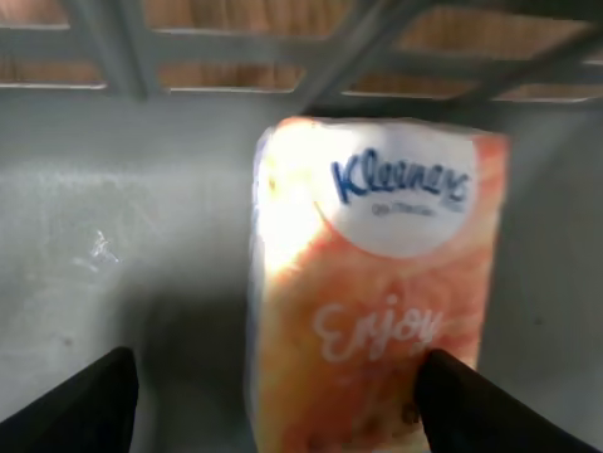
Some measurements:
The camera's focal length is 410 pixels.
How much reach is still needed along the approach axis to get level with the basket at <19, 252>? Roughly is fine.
About 1 cm along the axis.
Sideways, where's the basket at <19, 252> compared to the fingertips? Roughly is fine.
It comes to 6 cm left.
